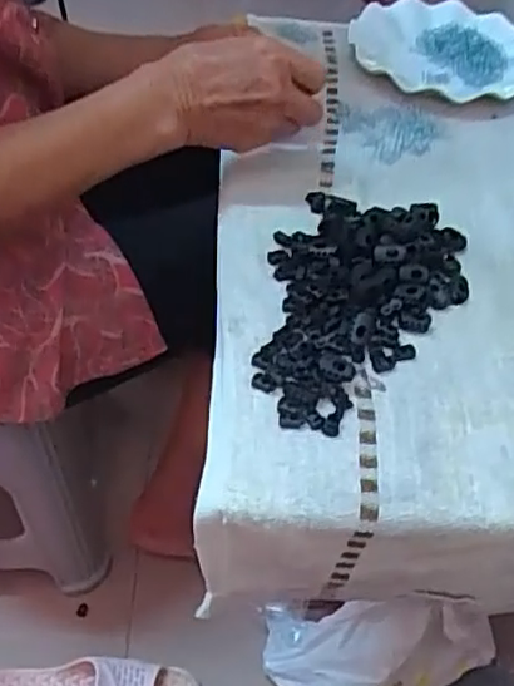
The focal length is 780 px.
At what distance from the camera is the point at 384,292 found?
21.17 inches

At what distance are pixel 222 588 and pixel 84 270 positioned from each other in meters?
0.29

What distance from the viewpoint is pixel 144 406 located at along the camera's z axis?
103.1 cm

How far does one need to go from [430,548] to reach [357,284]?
18.7 cm

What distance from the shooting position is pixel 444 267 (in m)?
0.57

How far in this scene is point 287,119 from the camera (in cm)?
57.9

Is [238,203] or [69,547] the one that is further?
[69,547]

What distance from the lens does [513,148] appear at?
2.257 ft

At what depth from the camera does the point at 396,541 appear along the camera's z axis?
451mm

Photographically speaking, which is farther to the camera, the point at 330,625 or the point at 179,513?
the point at 179,513

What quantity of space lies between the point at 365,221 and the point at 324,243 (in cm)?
3.3

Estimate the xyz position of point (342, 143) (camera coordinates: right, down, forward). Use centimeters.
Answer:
(7.1, -16.4, 67.2)

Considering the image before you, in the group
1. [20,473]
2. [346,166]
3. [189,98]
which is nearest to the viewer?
[189,98]

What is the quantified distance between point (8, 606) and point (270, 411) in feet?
1.80

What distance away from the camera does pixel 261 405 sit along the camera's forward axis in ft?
1.59

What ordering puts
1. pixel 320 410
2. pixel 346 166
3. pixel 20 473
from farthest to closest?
pixel 20 473 > pixel 346 166 > pixel 320 410

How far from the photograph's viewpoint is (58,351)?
0.62 meters

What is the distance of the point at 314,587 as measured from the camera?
1.697 ft

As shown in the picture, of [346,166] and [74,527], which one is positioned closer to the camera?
[346,166]

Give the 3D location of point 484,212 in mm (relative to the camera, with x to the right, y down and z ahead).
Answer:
(180, -102, 635)

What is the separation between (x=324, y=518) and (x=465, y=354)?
16.2 cm

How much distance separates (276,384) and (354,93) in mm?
349

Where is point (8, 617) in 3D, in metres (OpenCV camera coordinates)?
(-0.284, 0.312, 0.862)
